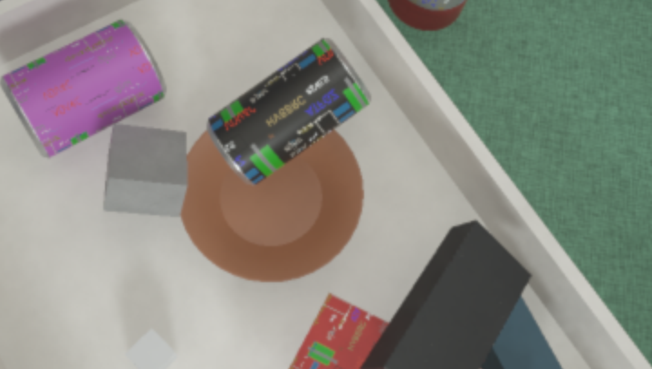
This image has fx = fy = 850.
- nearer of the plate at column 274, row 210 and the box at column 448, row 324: box
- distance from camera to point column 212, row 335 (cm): 68
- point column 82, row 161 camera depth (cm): 72
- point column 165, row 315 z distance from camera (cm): 69
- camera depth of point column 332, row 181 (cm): 72
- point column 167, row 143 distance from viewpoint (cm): 68
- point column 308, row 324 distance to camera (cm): 69
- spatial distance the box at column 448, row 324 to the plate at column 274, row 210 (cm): 19
